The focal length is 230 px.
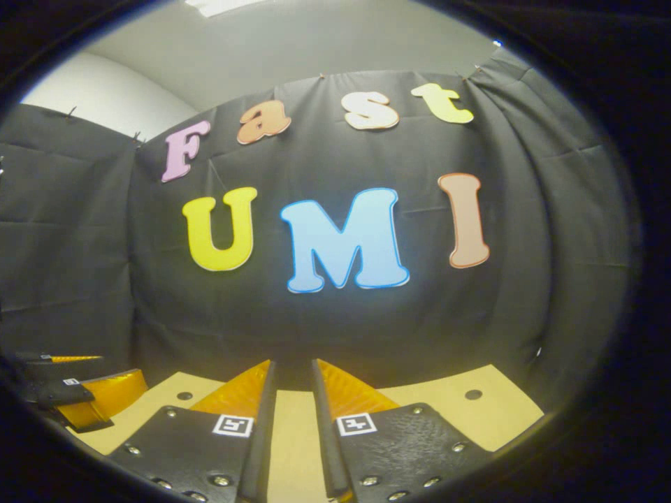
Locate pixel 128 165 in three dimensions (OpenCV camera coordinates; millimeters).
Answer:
(-937, -521, 689)

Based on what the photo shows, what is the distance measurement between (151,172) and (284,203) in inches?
26.39

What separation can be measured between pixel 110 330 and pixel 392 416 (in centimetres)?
108.9

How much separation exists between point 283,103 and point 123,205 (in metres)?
0.84

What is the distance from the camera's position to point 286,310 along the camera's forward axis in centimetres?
60.7

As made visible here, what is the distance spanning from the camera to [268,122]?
2.094 ft

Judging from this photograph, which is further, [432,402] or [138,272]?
[138,272]

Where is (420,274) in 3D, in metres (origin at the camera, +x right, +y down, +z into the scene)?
(0.221, 0.062, 0.564)

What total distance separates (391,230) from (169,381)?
96.4cm

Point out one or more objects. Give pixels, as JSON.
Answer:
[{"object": "table", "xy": [442, 412]}]

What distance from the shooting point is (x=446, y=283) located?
0.56m

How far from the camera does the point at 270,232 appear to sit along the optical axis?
24.43 inches

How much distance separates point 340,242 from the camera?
1.917 feet

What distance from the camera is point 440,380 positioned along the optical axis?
55.2 cm

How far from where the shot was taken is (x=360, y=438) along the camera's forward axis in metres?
0.06

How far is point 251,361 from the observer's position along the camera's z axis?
24.12 inches

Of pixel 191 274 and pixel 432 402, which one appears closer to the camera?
pixel 432 402
